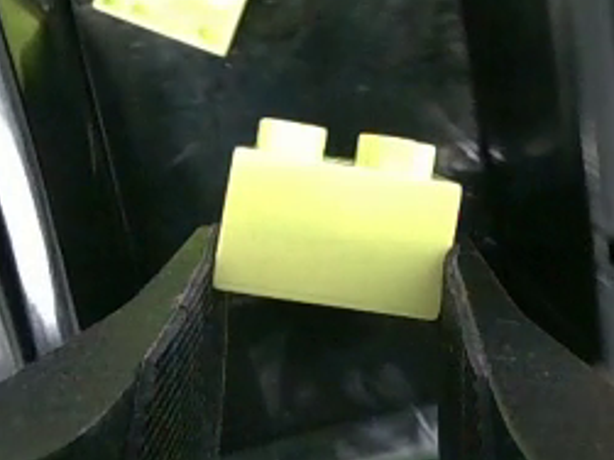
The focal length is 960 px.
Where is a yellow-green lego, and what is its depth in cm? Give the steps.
Location: (321, 231)
Endpoints: (226, 201), (453, 236)
Apparent size = sqrt((453 - 226)^2 + (236 - 201)^2) = 230 px
Real size: about 3.1 cm
Depth = focal length * real size / apparent size = 960 * 3.1 / 230 = 12.9 cm
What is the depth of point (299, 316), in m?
0.24
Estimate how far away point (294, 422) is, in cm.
20.1
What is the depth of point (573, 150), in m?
0.20
